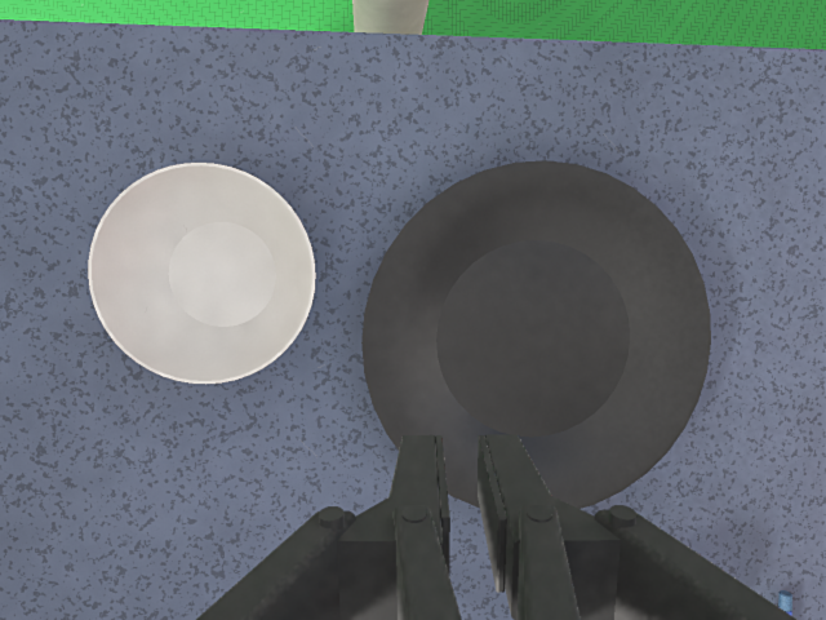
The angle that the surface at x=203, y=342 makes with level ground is 47°.
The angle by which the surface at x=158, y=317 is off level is 47°.
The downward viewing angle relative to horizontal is 84°.
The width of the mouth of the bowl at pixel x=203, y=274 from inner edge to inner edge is 13.0 cm.
